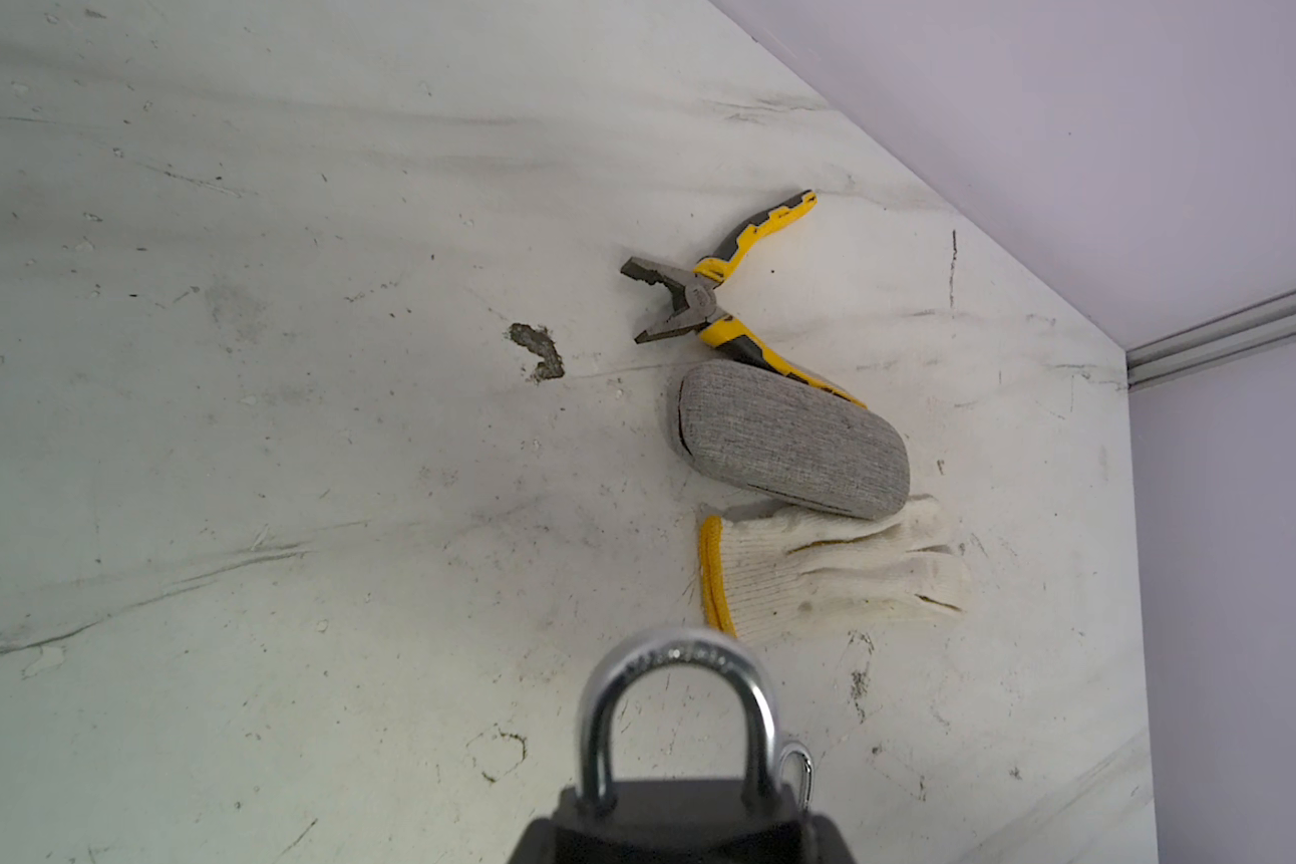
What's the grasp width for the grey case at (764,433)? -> Somewhere near 61 millimetres.
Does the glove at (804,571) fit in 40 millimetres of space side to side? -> No.
